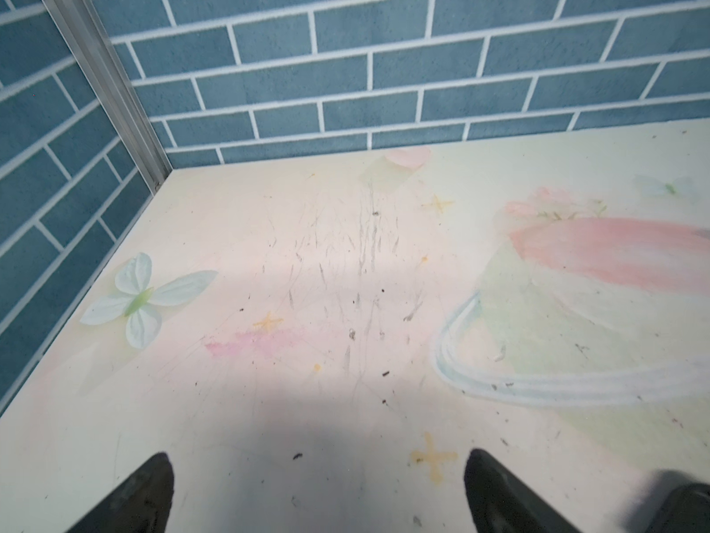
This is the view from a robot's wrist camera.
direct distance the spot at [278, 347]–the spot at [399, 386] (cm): 9
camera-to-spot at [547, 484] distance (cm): 15
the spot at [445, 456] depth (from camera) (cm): 16
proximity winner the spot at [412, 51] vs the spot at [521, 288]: spot at [521, 288]
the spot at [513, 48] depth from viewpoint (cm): 37
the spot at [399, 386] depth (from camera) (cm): 19
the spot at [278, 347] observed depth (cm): 21
